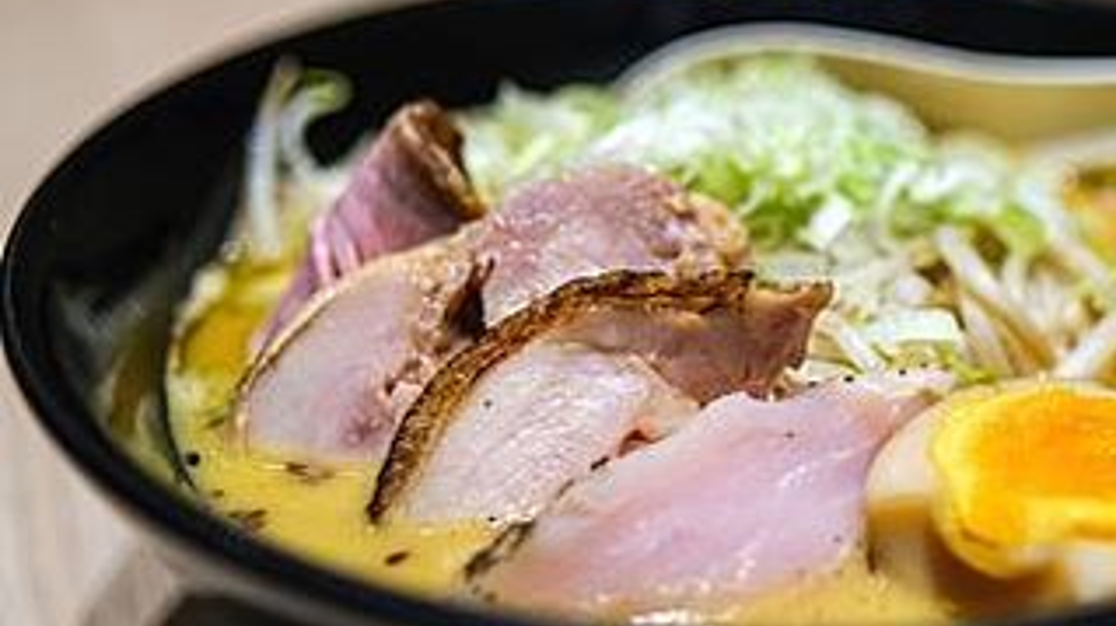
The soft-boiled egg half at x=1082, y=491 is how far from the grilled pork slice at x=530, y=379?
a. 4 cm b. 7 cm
b. 7 cm
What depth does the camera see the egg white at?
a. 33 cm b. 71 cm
a. 33 cm
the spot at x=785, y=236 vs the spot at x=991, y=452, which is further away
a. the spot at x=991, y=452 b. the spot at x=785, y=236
b. the spot at x=785, y=236
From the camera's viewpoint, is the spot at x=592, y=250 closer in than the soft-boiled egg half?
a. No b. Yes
a. No
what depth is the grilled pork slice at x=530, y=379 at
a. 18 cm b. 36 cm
b. 36 cm
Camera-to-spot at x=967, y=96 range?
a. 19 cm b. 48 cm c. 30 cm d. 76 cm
b. 48 cm
